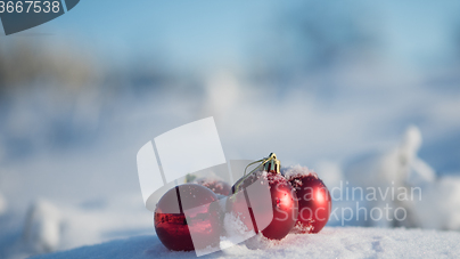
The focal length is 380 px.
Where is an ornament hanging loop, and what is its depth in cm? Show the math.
Location: (263, 166)
Edge pixels: (232, 187), (278, 159)
Size in the image = √((278 - 232)² + (187 - 159)²) = 54 px
True size ≈ 4.8 cm
Depth = focal length · true size / size in the image = 380 · 4.8 / 54 = 33.8 cm
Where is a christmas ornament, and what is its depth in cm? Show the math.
Location: (273, 205)
Edge pixels: (257, 161), (274, 239)
Size in the image = √((274 - 257)² + (239 - 161)²) = 80 px
True size ≈ 6.7 cm
Depth = focal length · true size / size in the image = 380 · 6.7 / 80 = 31.8 cm
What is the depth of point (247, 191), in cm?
32.2
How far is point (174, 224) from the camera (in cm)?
32.3
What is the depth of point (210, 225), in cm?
32.4
